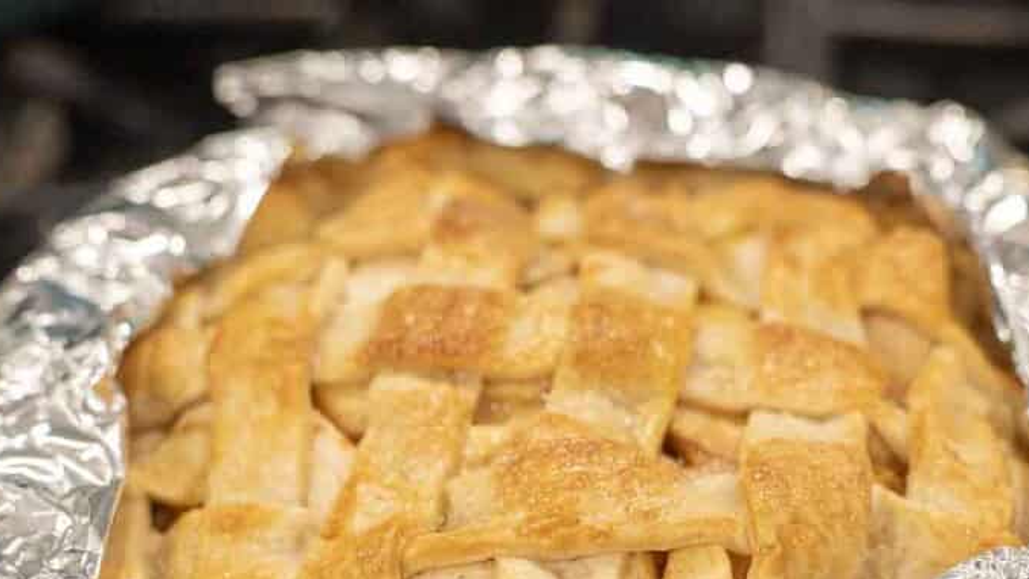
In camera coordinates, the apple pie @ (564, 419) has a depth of 44.5 cm.
